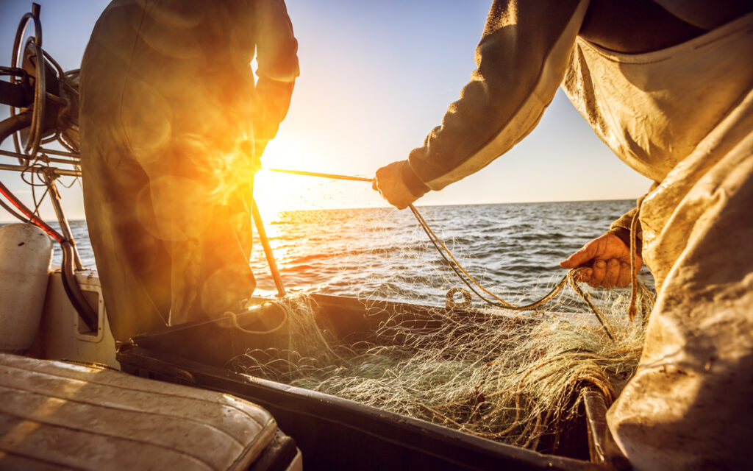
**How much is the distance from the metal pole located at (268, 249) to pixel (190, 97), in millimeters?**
about 619 mm

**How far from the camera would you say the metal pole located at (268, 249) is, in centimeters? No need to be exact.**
about 145 cm

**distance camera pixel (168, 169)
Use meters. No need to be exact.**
about 1.01 m

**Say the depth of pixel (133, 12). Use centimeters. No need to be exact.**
about 98 cm

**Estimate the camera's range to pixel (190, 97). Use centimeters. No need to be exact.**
about 99 cm

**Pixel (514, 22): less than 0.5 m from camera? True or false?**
false

